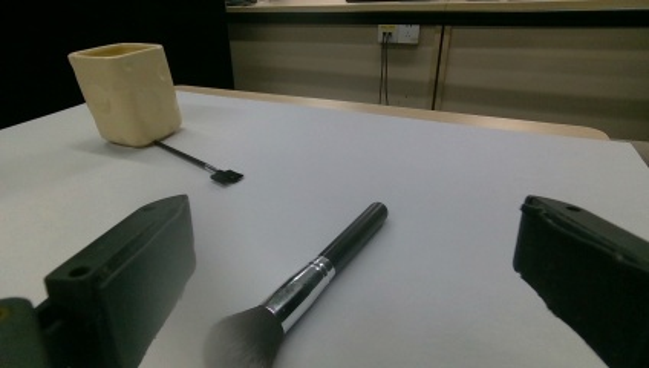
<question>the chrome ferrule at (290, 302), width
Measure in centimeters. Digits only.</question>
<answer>1.9</answer>
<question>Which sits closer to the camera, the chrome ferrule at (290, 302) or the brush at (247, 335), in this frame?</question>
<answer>brush</answer>
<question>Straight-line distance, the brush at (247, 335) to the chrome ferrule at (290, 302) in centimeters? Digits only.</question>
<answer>3.2</answer>
